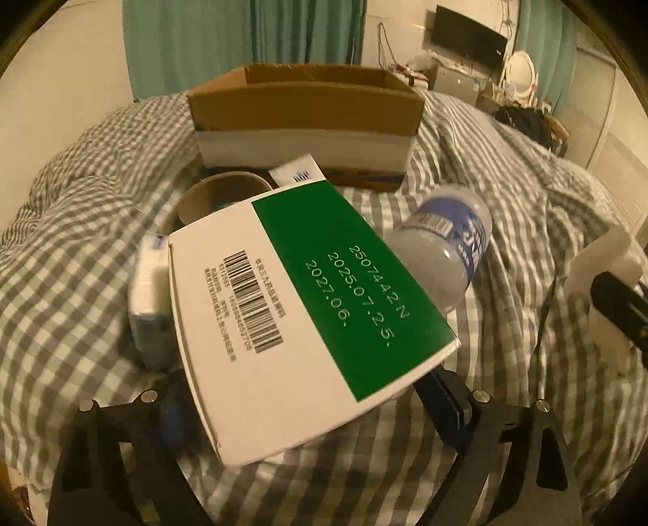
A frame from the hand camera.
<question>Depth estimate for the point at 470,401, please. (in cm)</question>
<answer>6.7</answer>
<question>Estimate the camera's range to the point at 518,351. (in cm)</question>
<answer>12.1</answer>
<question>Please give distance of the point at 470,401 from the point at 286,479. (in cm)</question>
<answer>9.9</answer>
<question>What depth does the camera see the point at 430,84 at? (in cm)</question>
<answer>131.6</answer>
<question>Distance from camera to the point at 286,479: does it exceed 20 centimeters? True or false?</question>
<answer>False</answer>
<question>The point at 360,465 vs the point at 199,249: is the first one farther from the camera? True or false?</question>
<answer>True</answer>
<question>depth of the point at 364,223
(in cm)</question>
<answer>8.8</answer>
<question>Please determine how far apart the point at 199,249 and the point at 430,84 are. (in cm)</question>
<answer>211.1</answer>
